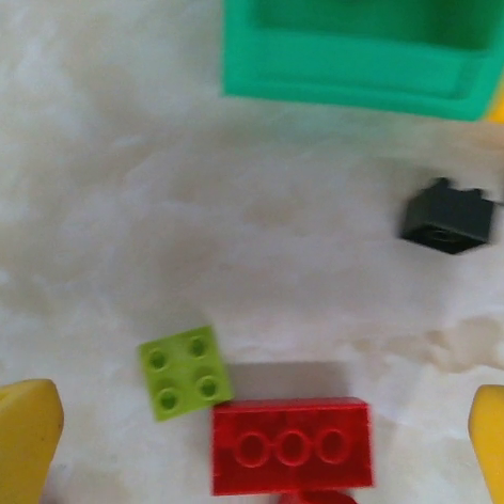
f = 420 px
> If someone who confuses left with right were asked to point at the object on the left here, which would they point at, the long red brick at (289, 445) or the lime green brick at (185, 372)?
The long red brick.
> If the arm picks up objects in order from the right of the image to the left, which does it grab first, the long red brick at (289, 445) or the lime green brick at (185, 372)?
The long red brick.
